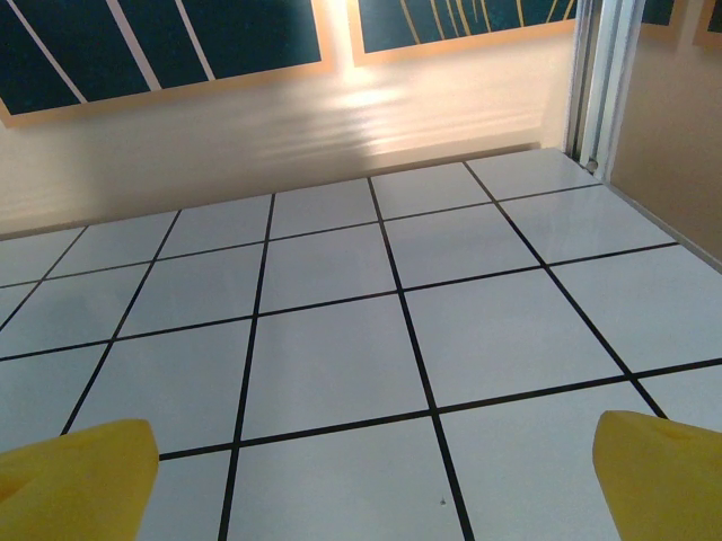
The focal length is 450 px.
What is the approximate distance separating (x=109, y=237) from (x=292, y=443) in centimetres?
32.8

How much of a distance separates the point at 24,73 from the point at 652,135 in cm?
58.9

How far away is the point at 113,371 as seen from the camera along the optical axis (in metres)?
0.278

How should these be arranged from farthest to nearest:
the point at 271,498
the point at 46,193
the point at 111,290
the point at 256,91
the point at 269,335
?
the point at 46,193 → the point at 256,91 → the point at 111,290 → the point at 269,335 → the point at 271,498

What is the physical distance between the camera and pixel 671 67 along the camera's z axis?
14.93 inches

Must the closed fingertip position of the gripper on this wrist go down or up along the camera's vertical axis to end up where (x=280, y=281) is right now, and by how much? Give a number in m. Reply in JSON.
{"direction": "up", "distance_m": 0.030}

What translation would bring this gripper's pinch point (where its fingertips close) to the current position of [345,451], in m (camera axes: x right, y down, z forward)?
(-0.009, 0.049, 0.119)

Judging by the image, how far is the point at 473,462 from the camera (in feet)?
0.650

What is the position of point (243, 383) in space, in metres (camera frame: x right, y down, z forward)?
(-0.068, 0.062, 0.256)

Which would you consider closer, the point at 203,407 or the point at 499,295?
the point at 203,407

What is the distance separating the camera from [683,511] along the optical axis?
6.8 cm

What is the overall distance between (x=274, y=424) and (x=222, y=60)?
13.97 inches

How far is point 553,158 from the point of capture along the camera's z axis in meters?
0.447

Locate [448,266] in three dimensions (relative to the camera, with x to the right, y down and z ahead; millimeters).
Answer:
(63, -6, 322)

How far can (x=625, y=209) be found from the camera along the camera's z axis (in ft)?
1.156

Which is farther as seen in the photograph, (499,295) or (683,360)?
(499,295)

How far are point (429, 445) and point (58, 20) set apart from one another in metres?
0.470

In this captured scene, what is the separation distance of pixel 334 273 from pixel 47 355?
0.669 ft

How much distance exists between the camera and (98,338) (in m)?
0.307

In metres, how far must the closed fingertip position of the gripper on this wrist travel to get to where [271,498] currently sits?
0.130

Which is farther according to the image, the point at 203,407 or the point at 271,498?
the point at 203,407

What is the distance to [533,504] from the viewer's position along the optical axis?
180 mm

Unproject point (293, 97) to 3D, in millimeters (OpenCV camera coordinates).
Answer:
(-67, -179, 448)

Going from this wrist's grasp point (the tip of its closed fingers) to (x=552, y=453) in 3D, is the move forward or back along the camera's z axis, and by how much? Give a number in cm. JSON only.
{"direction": "forward", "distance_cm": 10.3}

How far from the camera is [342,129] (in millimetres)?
470

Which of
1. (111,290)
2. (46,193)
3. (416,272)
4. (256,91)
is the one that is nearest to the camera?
(416,272)

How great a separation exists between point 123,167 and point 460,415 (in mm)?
428
